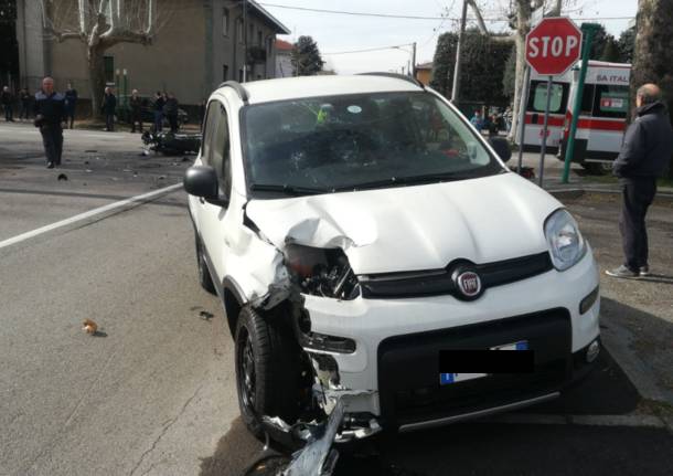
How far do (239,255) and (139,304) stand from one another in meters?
2.47

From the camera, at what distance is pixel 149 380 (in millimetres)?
4281

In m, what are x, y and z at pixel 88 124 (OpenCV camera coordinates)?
(-12.19, -5.59, 32.56)

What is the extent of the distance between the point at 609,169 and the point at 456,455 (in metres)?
17.0

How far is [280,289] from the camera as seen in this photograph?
312 centimetres

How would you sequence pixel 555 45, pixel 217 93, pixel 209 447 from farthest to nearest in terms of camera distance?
1. pixel 555 45
2. pixel 217 93
3. pixel 209 447

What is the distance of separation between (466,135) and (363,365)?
2.32 m

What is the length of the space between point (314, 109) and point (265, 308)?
185 centimetres

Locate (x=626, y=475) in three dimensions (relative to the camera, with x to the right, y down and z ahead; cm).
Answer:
(136, 111, 311)

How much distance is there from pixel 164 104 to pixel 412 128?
2536 centimetres

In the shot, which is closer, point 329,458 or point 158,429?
point 329,458

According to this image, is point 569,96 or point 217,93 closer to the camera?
point 217,93

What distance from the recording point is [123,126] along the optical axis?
33.8 meters

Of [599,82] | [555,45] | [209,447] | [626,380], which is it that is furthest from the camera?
[599,82]

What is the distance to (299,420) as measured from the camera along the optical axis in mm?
3207

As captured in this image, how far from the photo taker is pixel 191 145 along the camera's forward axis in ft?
61.0

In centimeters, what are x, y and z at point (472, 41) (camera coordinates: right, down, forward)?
(907, -1308, 4406)

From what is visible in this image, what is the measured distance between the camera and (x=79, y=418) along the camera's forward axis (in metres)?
3.77

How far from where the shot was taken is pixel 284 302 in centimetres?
311

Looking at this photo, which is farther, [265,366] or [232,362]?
[232,362]

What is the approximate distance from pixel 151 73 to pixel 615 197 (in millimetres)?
34108

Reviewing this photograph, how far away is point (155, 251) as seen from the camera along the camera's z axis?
7.71 meters

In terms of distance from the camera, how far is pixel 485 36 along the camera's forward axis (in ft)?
108
